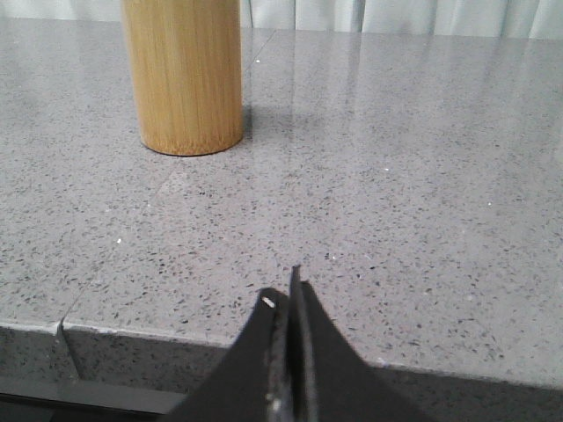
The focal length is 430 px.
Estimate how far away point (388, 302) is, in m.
0.198
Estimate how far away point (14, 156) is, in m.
0.319
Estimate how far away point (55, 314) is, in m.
0.191
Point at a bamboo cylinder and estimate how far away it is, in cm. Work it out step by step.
Position in the image: (182, 41)
Edges: (131, 78), (240, 75)
Apparent size = sqrt((240 - 131)^2 + (78 - 75)^2) = 109 px
Physical size: about 7.6 cm
Depth = focal length * physical size / apparent size = 430 * 7.6 / 109 = 30.0 cm
